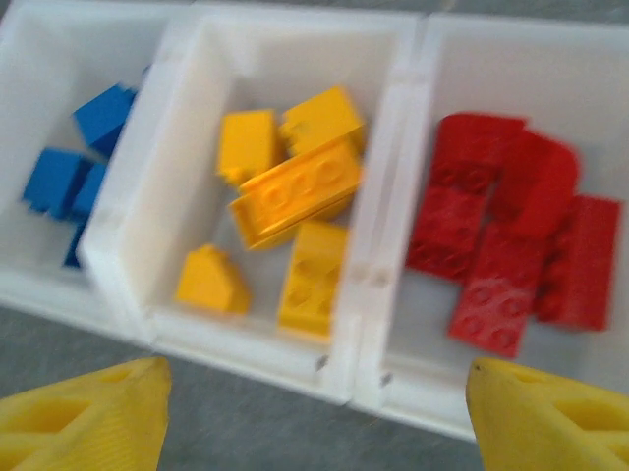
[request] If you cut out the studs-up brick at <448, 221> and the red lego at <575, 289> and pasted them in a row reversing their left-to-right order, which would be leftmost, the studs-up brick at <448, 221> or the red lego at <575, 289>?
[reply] the red lego
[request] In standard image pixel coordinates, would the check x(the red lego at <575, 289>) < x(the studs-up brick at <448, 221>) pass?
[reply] no
